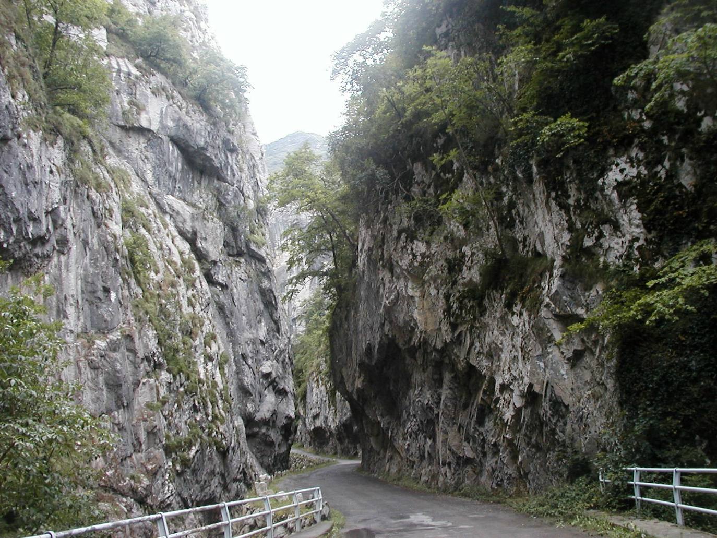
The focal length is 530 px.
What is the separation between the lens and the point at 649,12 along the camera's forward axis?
13.1 m

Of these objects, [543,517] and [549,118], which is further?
[549,118]

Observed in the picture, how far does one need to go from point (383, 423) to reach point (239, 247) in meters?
14.4

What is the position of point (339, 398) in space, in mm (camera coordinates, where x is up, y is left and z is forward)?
(-11830, 1741, 48125)

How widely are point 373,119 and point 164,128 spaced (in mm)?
12348

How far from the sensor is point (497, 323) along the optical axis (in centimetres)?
1684

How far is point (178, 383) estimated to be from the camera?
19.4 meters

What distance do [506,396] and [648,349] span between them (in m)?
5.84

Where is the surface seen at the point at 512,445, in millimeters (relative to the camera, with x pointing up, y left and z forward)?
(-5256, -4579, 15688)

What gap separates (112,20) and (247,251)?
15110 millimetres

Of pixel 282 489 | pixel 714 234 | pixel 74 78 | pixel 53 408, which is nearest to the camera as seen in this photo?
pixel 53 408

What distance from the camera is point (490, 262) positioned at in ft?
57.3

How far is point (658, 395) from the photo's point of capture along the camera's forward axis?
34.1 ft

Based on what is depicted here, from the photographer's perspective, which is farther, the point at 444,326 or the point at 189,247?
the point at 189,247

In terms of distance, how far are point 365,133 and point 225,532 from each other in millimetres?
20589

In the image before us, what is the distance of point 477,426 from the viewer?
18.1 m

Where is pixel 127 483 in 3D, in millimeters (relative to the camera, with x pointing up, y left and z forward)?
(-5838, 6285, 14297)

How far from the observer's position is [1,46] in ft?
43.9

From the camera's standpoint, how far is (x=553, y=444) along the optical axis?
13.5 meters

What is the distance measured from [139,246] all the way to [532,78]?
15456 mm

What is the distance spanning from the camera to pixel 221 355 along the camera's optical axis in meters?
25.9

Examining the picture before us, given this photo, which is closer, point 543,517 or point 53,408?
point 53,408

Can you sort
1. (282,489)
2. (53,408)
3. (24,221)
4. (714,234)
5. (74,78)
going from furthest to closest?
(282,489) → (74,78) → (24,221) → (714,234) → (53,408)
